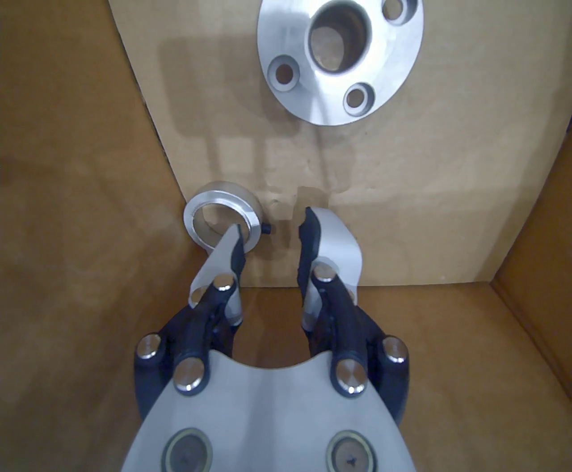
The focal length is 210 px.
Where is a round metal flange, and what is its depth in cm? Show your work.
Location: (389, 58)
Edges: (260, 63), (414, 63)
Size in the image = 414 - 260 = 154 px
True size ≈ 5.3 cm
Distance = focal length · true size / size in the image = 210 · 5.3 / 154 = 7.2 cm
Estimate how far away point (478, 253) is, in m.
0.137
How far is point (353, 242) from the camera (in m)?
0.097
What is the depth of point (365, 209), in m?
0.127
